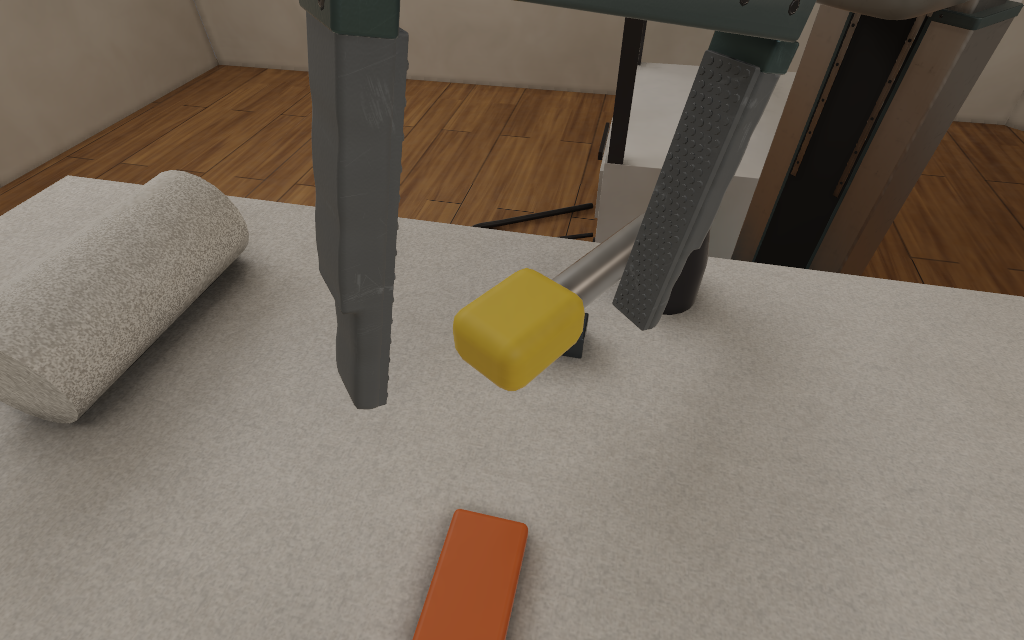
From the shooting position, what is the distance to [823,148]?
0.96 meters

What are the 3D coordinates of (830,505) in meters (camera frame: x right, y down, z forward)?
(0.257, 0.150, 0.420)

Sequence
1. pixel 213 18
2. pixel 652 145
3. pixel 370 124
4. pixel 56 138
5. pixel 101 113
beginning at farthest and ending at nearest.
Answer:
pixel 213 18, pixel 101 113, pixel 56 138, pixel 652 145, pixel 370 124

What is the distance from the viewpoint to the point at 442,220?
79.98 inches

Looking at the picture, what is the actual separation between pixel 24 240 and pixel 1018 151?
344.0cm

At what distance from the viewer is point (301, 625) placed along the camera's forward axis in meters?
0.36

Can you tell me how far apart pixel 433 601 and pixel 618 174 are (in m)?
1.34

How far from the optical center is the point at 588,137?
2.52 meters

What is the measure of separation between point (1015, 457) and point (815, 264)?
0.68 metres

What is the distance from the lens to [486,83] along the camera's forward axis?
2993mm

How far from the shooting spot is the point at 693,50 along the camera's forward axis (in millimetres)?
2631

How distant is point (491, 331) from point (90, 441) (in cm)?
39.8

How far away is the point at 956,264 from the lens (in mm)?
1794

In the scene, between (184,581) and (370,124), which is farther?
(184,581)

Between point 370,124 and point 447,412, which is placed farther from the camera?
point 447,412

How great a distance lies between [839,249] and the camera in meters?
1.01

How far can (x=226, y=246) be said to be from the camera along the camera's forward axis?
23.38 inches

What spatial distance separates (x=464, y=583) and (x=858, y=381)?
0.42 m

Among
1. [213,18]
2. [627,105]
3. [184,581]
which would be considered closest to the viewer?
[184,581]

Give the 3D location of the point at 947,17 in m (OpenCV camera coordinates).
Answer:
(0.615, -0.427, 0.735)

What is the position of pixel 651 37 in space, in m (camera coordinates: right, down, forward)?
(0.706, -1.431, 2.635)

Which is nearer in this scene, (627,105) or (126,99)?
(627,105)

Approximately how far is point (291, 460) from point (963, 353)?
66.5 cm
